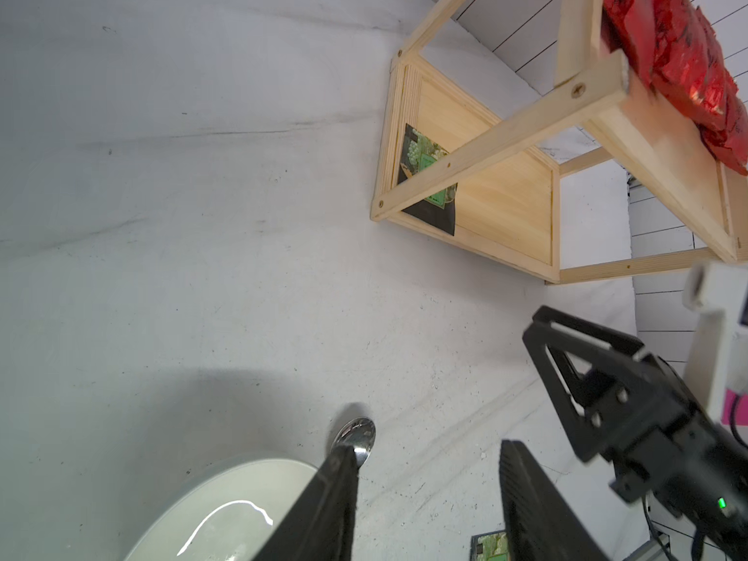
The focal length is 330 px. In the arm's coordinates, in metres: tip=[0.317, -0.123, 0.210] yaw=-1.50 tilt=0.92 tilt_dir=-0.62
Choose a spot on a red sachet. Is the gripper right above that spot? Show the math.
Red sachet: pixel (626, 1)
Spot straight below the gripper: (252, 385)
Gap right in the image ~ 0.115 m
Gap up in the image ~ 0.199 m
Image right, in the arm's axes = (cos(yaw), sin(yaw)) = (cos(-1.50), sin(-1.50)) = (0.071, -0.997)
Image up, in the arm's axes = (-sin(yaw), cos(yaw)) = (0.997, 0.071)
Move = gap right * image right + gap up * image up = 0.115 * (0.071, -0.997) + 0.199 * (0.997, 0.071) = (0.207, -0.101) m
Target = tip + move = (0.317, -0.123) + (0.207, -0.101) = (0.524, -0.224) m
Length of the move = sqrt(0.207**2 + (-0.101)**2) = 0.230 m
Lined up (within 0.02 m)? 0.230 >= 0.02, so no
